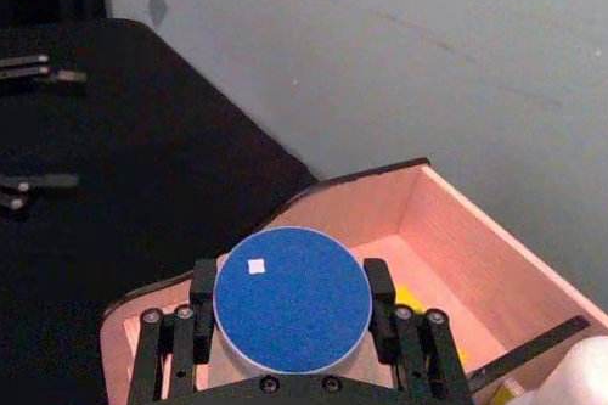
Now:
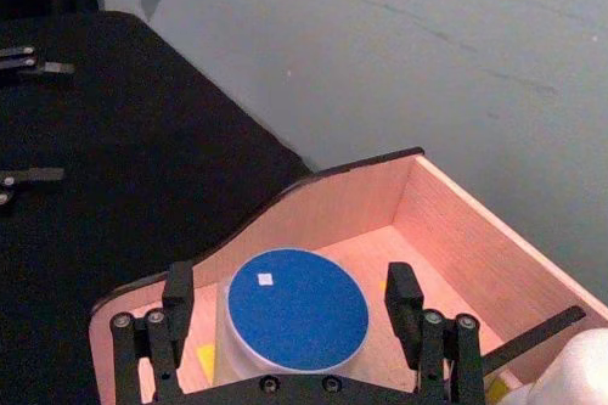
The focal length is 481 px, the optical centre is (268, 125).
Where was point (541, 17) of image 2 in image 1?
[545, 31]
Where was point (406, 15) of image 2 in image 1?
[412, 27]
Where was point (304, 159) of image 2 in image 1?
[310, 168]
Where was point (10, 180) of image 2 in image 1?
[24, 186]
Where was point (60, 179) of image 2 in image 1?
[74, 185]
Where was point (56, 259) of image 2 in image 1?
[68, 265]
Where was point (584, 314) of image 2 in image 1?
[587, 323]
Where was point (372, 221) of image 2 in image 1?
[379, 230]
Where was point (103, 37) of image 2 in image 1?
[113, 44]
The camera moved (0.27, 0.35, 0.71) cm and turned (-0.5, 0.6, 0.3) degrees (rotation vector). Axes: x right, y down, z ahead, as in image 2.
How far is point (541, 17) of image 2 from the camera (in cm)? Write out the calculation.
In image 1: (545, 31)
Lens distortion: small
Without the rotation = (545, 31) rotated by (0.5, -0.6, -0.3) degrees = (538, 26)
Shift in y = 26 - 17 = 9 px, too small to triangulate
Estimated depth ≈ 26.9 cm
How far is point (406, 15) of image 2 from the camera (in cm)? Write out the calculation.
In image 1: (412, 27)
Lens distortion: small
Without the rotation = (412, 27) rotated by (0.5, -0.6, -0.3) degrees = (406, 22)
Shift in y = 22 - 15 = 7 px, too small to triangulate
Estimated depth ≈ 34.5 cm
